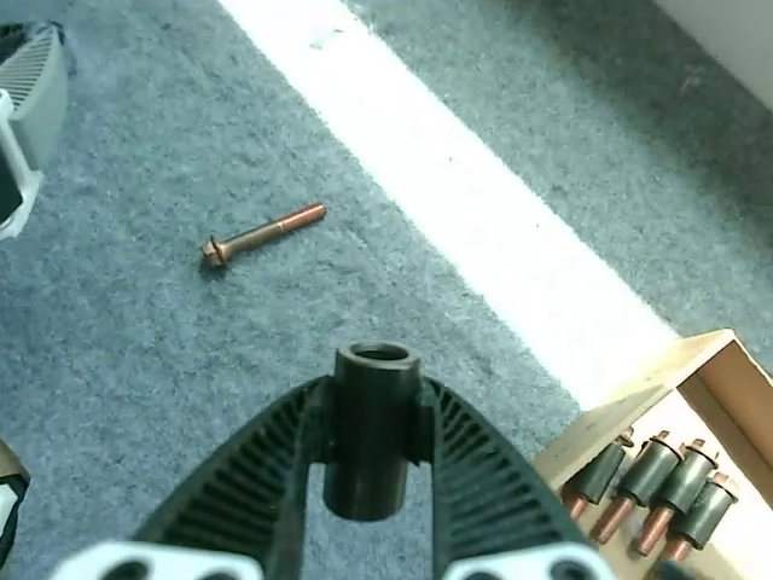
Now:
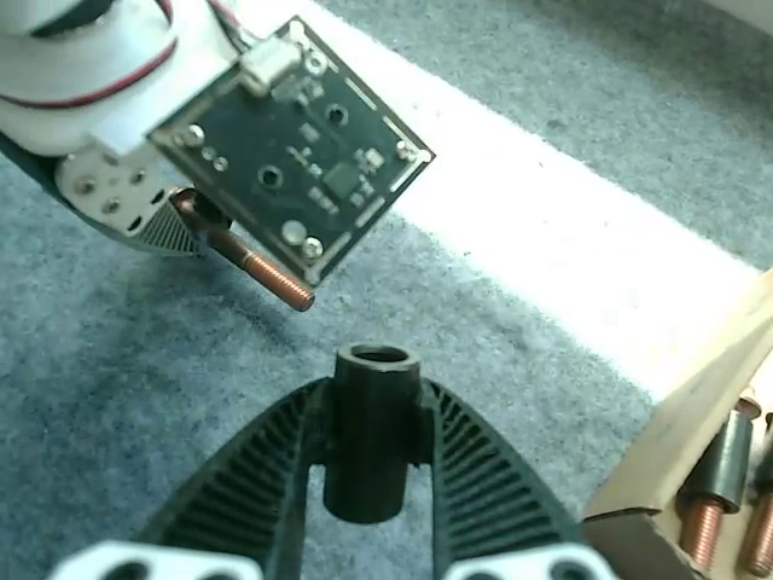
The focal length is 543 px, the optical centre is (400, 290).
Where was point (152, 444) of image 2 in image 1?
[242, 405]
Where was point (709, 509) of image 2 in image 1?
[579, 500]
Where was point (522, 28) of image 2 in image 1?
[553, 89]
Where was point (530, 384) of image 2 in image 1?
[487, 400]
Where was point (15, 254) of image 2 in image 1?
[153, 259]
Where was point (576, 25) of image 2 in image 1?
[601, 90]
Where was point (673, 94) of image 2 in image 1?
[663, 170]
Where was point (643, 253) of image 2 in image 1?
[594, 310]
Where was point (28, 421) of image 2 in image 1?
[166, 380]
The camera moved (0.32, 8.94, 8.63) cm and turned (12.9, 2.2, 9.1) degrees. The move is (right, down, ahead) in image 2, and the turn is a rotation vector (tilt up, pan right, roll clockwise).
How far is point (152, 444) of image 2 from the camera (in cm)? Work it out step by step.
In image 1: (242, 405)
Lens distortion: small
With the camera's turn undone = (242, 405) rotated by (-12.9, -2.2, -9.1) degrees = (237, 572)
Disparity in y = 572 − 444 = 128 px
Pixels from centre = 572 − 290 = 282 px
Depth = (focal length × move down − pixels from centre × move ahead) ÷ disparity = (543 × 8.94 − 282 × 8.63) ÷ 128 = (4854.42 − 2433.66) ÷ 128 = 2420.76 ÷ 128 = 18.9 cm
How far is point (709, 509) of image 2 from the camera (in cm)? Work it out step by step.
In image 1: (579, 500)
Lens distortion: small
With the camera's turn undone = (579, 500) rotated by (-12.9, -2.2, -9.1) degrees = (620, 617)
Disparity in y = 617 − 509 = 108 px
Pixels from centre = 617 − 290 = 327 px
Depth = (focal length × move down − pixels from centre × move ahead) ÷ disparity = (543 × 8.94 − 327 × 8.63) ÷ 108 = (4854.42 − 2822.01) ÷ 108 = 2032.41 ÷ 108 = 18.8 cm
